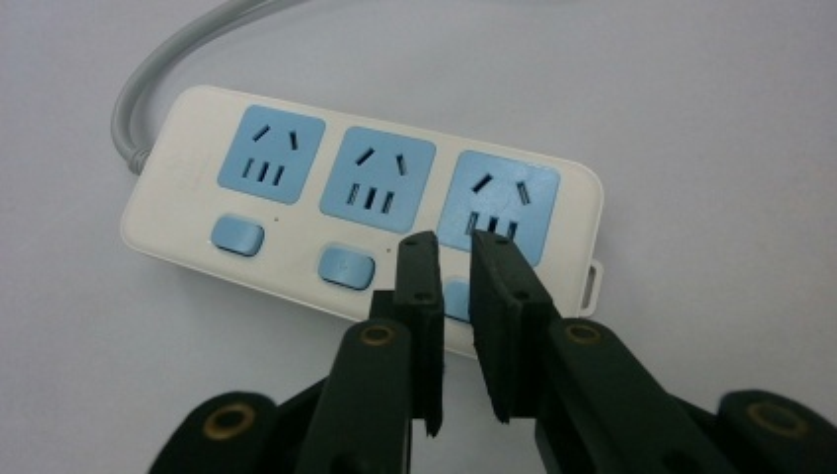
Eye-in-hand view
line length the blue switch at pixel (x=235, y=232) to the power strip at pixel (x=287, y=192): 1 in
